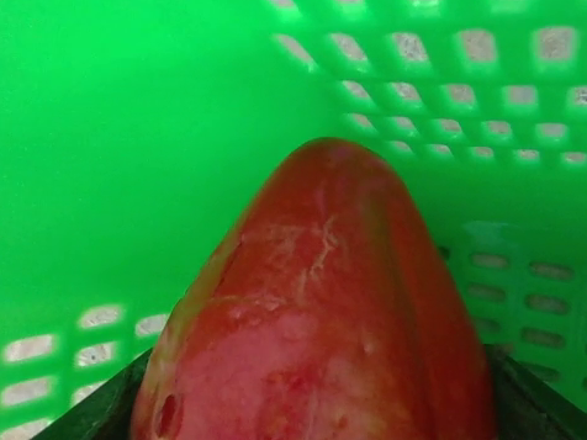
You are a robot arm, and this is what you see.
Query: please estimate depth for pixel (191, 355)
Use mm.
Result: 71 millimetres
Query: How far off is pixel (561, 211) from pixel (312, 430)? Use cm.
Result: 6.3 centimetres
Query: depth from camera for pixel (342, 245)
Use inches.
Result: 3.0 inches
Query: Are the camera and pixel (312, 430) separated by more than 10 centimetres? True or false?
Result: False
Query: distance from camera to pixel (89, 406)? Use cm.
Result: 7.2 centimetres
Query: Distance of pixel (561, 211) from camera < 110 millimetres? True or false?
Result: True
